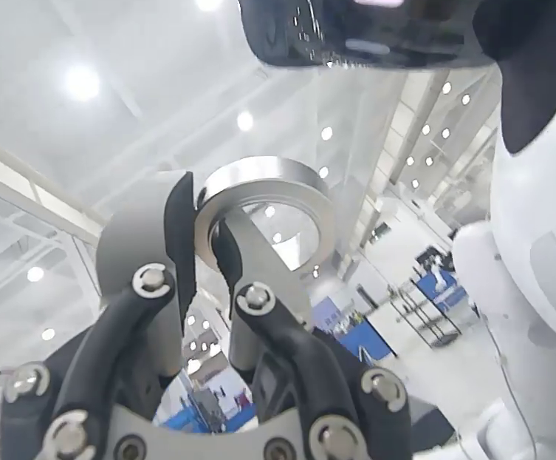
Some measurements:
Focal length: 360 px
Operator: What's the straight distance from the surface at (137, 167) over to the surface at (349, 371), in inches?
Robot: 233.4 in.
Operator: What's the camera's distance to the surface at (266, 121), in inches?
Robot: 248.5 in.
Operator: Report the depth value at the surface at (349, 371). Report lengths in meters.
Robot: 0.083 m.
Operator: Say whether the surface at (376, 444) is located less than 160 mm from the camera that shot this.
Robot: Yes.
